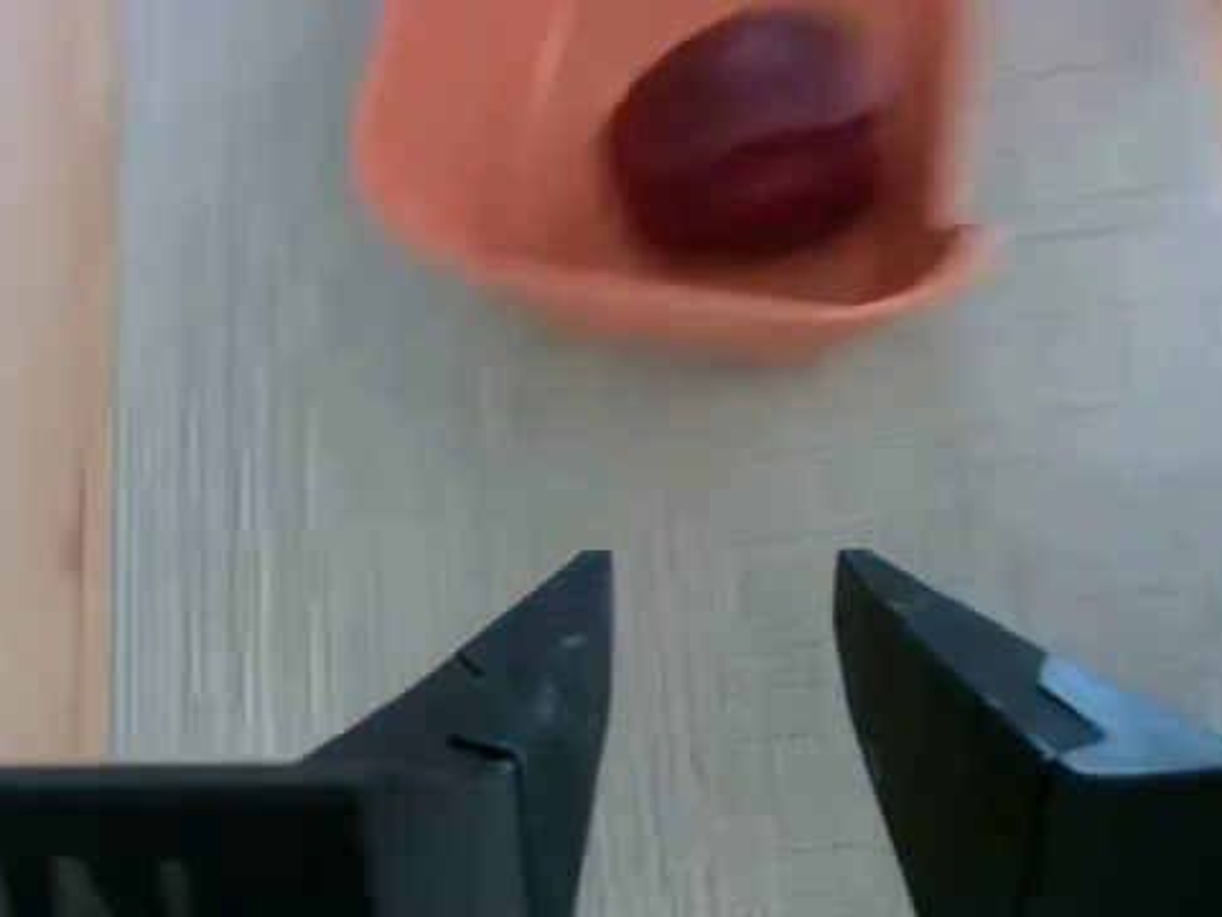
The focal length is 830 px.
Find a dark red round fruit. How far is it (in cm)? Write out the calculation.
Pixel: (747, 128)
Edge pixels: (607, 136), (874, 136)
Span in pixels = 874 − 607 = 267 px
Actual span ≈ 7.2 cm
Distance from the camera = focal length × actual span ÷ span in pixels = 830 × 7.2 ÷ 267 = 22.4 cm
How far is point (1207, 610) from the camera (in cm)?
22.4
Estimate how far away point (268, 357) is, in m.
0.250
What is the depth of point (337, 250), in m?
0.254
